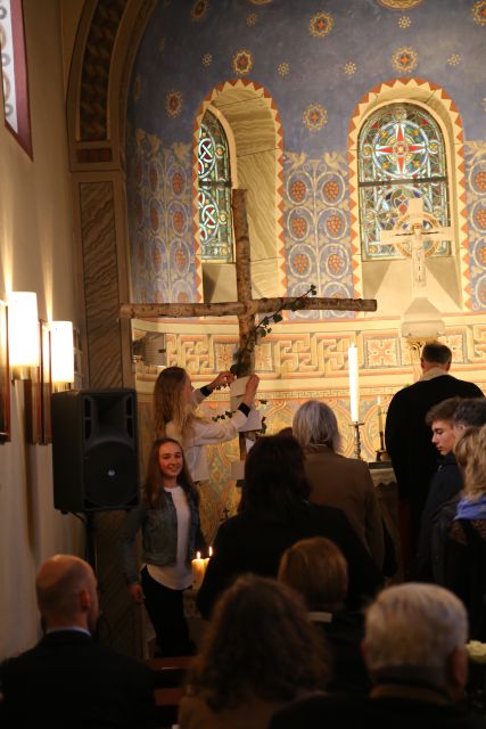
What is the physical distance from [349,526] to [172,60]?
26.3 feet

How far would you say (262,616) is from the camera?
2.82 metres

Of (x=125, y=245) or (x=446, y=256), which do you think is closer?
(x=125, y=245)

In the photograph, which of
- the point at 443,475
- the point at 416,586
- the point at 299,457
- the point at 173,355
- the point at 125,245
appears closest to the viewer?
the point at 416,586

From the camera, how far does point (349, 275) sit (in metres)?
12.7

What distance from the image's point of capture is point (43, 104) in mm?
8312

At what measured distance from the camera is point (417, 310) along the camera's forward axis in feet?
39.7

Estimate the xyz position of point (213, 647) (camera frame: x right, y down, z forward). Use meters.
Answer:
(-0.06, 0.59, 2.84)

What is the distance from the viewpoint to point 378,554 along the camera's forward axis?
5406 millimetres

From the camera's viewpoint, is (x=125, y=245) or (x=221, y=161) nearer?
(x=125, y=245)

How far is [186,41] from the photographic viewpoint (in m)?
11.8

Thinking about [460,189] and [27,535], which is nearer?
[27,535]

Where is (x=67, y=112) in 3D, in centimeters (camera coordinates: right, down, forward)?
(-122, -175, 941)

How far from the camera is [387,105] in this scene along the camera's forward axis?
42.8 ft

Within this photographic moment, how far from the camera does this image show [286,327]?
12320mm

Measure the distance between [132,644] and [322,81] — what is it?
585 centimetres

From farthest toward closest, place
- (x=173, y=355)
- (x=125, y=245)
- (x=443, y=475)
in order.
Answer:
(x=173, y=355) > (x=125, y=245) > (x=443, y=475)

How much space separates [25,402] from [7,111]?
5.42 feet

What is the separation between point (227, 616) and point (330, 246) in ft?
33.1

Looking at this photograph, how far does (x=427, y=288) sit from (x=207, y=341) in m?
2.26

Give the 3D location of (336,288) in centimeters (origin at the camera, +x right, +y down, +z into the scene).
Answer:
(88, -71, 1270)

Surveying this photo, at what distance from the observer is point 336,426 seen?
5.54 metres

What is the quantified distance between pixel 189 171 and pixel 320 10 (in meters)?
1.93
